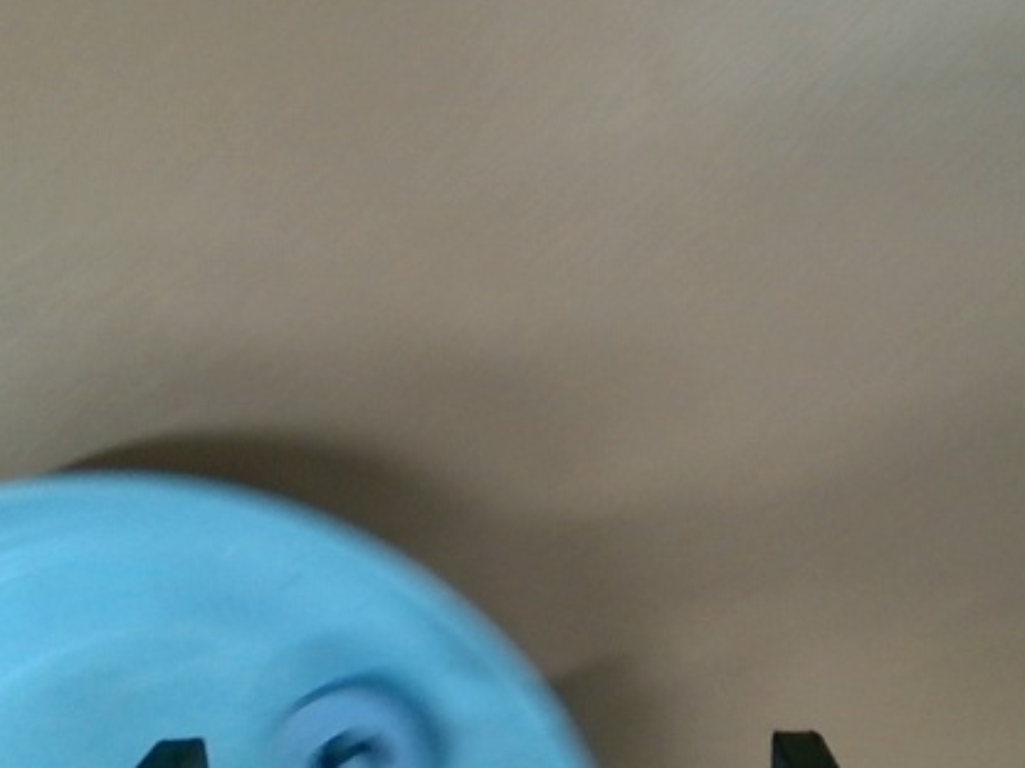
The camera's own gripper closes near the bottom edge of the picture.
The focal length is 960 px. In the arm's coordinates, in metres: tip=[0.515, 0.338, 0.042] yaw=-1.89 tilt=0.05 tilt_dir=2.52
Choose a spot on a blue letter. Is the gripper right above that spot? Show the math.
Blue letter: pixel (351, 751)
Going straight down, the gripper lands at: (501, 675)
Error right in the image ≈ -0.034 m
Error up in the image ≈ -0.023 m
Image right, in the arm's axes = (cos(yaw), sin(yaw)) = (cos(-1.89), sin(-1.89)) = (-0.314, -0.949)
Image up, in the arm's axes = (-sin(yaw), cos(yaw)) = (0.949, -0.314)
Move = error right × image right + error up × image up = -0.034 × (-0.314, -0.949) + (-0.023) × (0.949, -0.314) = (-0.011, 0.039) m
Goal = tip + move = (0.515, 0.338) + (-0.011, 0.039) = (0.504, 0.377) m
Length of the move = √((-0.011)² + 0.039²) = 0.041 m
Lined up (within 0.02 m)? 0.041 ≥ 0.02, so no
